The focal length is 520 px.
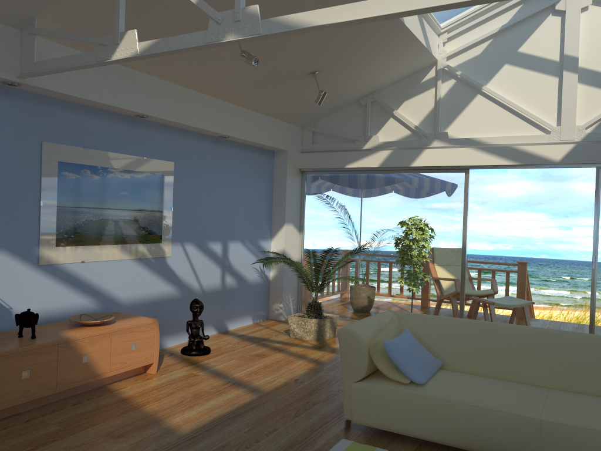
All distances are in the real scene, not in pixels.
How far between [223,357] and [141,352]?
0.92 metres

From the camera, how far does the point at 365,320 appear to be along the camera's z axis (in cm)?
357

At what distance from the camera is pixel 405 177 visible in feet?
20.9

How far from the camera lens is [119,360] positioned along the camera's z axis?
157 inches

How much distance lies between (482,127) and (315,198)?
228 centimetres

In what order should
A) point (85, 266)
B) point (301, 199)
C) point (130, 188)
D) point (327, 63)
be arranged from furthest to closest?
point (301, 199), point (327, 63), point (130, 188), point (85, 266)

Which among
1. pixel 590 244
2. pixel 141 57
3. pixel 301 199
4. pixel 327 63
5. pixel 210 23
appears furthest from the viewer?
pixel 590 244

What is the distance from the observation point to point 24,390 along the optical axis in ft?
10.9

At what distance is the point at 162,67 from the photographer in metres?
4.53

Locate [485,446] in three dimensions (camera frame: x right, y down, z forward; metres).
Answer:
(1.01, 1.21, 2.85)

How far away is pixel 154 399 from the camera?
3.74m

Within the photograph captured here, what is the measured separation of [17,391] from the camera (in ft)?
10.8

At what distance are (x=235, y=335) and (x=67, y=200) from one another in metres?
2.48

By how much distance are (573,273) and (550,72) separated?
709 centimetres

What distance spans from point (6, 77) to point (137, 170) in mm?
1443

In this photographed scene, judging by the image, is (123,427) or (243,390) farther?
(243,390)

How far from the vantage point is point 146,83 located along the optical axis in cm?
456

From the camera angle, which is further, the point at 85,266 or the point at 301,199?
the point at 301,199

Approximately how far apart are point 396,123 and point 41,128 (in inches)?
159

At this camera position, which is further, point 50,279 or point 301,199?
point 301,199

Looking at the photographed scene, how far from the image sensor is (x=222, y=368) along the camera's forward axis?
4.55 m

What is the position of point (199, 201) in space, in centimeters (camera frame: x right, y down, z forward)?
(-108, -26, 554)

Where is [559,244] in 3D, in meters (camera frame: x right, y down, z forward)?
(5.68, 0.42, 11.43)
